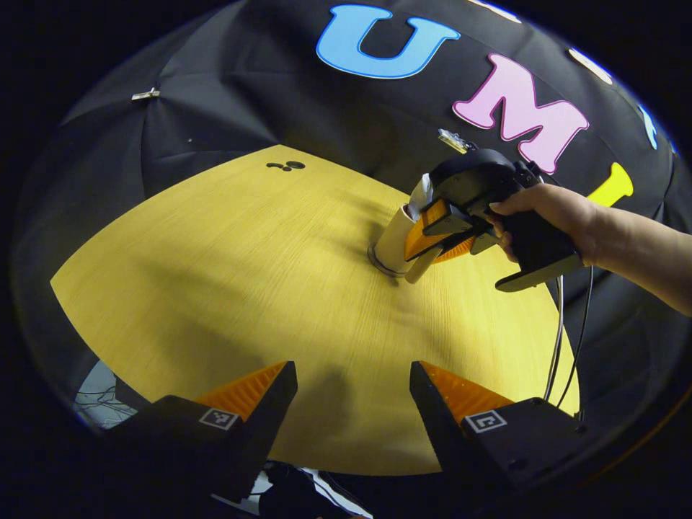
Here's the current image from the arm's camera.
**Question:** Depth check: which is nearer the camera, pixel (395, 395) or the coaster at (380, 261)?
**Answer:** Pixel (395, 395)

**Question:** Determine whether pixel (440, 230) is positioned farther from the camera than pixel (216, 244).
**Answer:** No

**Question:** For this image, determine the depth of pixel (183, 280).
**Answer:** About 9.3 inches

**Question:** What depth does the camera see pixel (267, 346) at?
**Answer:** About 8.8 inches

